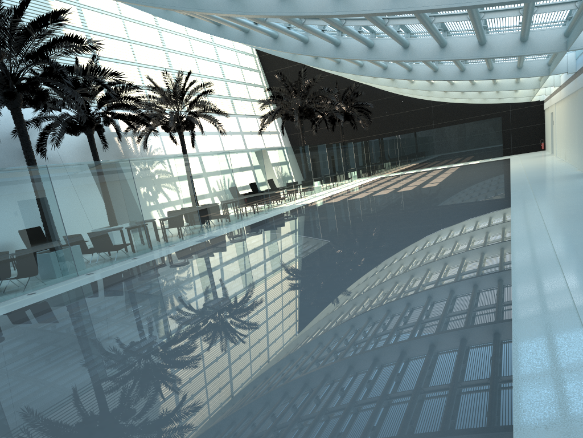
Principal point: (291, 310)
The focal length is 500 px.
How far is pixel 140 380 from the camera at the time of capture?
4861mm

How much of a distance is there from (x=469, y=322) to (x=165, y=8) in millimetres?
8147

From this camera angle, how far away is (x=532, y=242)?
7.81 m

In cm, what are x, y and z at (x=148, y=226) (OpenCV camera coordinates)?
(-418, -249, 1449)

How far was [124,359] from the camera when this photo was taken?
18.2 ft

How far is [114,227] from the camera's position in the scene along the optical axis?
43.5 feet

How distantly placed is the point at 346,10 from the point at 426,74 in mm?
12172

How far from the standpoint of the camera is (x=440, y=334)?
4.73 m

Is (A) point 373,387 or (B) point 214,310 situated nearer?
(A) point 373,387

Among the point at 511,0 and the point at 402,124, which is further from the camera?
the point at 402,124

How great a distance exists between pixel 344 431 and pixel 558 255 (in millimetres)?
4862

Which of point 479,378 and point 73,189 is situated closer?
point 479,378

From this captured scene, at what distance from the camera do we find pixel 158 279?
10116 millimetres

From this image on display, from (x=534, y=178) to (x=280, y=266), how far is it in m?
12.1

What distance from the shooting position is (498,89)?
75.9ft

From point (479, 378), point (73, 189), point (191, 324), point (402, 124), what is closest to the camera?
point (479, 378)

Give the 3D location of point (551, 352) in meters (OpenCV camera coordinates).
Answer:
(2.07, 0.32, 3.94)

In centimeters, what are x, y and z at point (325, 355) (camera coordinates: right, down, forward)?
(33, 42, 469)

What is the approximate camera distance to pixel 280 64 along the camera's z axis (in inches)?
1538

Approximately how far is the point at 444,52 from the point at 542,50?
90.7 inches

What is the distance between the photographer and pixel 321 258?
31.0 feet

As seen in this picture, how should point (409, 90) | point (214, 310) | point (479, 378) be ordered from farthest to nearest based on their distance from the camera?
1. point (409, 90)
2. point (214, 310)
3. point (479, 378)

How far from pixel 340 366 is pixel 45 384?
3.11 metres
